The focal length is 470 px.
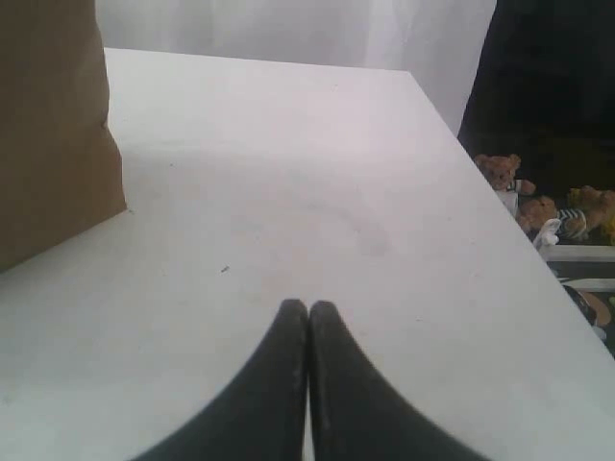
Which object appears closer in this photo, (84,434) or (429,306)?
(84,434)

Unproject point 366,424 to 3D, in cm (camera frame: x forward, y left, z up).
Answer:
(6.8, -0.9, -3.0)

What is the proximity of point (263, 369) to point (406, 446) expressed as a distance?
0.030 metres

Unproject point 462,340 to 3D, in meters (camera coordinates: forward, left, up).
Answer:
(0.316, -0.104, -0.087)

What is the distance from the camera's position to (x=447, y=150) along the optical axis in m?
0.532

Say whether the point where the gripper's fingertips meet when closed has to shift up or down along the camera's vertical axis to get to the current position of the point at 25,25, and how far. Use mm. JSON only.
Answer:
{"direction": "up", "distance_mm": 134}

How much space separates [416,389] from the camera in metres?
0.283

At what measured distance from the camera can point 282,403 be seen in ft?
0.239

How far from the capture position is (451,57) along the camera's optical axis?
2.491 ft

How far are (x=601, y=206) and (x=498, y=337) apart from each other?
135.8 centimetres

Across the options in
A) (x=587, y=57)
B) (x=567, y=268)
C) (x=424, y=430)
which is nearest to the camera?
(x=424, y=430)

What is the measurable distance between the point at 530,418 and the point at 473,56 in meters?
0.624

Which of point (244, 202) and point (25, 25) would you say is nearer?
point (25, 25)

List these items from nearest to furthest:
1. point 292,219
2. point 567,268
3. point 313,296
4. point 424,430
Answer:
point 424,430
point 313,296
point 292,219
point 567,268

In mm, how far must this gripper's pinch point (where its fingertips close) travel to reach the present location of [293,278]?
229

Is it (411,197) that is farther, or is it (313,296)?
(411,197)

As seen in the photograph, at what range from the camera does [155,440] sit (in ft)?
0.805

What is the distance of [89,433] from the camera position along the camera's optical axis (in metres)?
0.245

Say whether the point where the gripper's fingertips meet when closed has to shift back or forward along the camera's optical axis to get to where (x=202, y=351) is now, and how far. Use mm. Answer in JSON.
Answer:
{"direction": "forward", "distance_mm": 170}

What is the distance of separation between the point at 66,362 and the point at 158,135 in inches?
10.84

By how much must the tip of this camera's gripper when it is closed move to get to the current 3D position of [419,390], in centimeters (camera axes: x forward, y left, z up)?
(16.3, -6.8, -7.6)

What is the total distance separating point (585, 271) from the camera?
1.394 meters

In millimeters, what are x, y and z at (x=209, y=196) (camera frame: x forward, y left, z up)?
(419, 85, 12)

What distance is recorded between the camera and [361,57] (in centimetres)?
75.3

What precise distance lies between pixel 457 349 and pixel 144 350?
19.7 centimetres

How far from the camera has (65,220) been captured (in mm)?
352

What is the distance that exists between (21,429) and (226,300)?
0.132 meters
